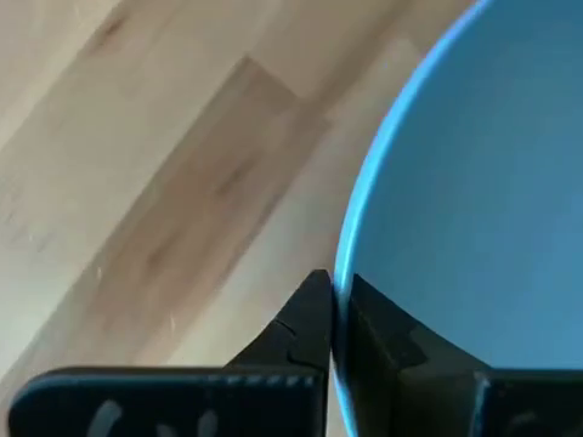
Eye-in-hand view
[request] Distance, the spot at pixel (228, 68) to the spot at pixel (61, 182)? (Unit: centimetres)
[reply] 7.2 cm
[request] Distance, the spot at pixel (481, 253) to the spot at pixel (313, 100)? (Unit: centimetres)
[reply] 8.5 cm
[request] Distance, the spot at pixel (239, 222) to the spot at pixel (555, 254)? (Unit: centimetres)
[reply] 11.6 cm
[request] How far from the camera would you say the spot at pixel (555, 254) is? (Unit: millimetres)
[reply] 137 mm
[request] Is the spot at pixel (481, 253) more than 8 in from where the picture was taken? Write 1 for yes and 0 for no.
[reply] 0
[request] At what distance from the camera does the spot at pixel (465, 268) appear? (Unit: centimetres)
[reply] 12.5 cm
